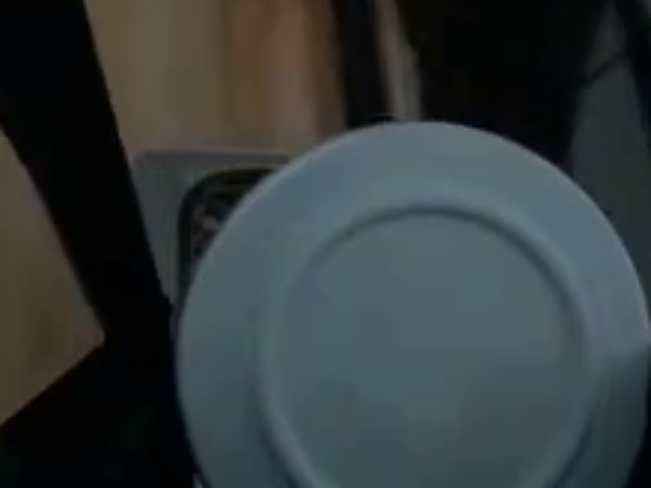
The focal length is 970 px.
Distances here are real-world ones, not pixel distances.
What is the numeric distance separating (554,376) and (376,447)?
19mm

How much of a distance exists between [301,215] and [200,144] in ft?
1.306

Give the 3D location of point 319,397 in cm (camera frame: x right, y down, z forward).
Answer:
(-0.1, 1.4, 9.0)

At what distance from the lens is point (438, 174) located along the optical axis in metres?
0.094

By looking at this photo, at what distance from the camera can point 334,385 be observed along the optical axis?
0.298 feet

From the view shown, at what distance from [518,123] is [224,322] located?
0.238 feet

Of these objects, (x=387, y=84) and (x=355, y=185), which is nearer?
(x=355, y=185)

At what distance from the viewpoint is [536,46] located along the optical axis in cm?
14.3

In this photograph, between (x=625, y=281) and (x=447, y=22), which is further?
(x=447, y=22)

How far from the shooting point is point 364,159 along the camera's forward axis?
9.3cm

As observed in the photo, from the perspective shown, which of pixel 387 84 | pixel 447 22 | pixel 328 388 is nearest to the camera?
pixel 328 388

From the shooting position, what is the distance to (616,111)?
1.795 meters

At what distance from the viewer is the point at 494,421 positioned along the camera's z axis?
0.093 metres

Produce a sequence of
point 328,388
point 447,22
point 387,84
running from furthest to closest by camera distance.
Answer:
point 387,84
point 447,22
point 328,388

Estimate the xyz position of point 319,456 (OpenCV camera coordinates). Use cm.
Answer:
(-0.1, 1.9, 9.0)

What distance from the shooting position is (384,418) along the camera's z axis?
3.59 inches

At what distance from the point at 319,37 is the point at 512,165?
1.466 feet

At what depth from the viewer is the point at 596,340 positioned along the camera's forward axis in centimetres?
9.4

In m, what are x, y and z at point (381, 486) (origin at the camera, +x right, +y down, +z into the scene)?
(0.005, 0.022, 0.091)

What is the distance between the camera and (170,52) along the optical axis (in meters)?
0.492

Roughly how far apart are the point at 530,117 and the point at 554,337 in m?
0.058

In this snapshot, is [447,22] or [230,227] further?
[447,22]

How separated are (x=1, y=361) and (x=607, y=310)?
36.2 centimetres
